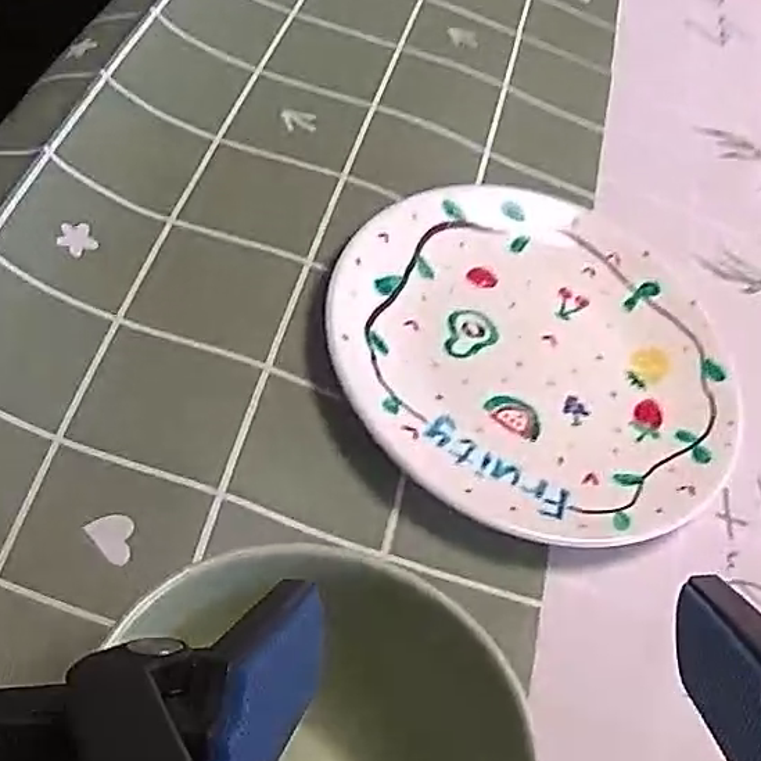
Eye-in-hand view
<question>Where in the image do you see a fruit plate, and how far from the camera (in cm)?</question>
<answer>(532, 380), 34 cm</answer>
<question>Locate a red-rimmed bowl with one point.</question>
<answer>not visible</answer>
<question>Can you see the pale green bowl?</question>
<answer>yes</answer>
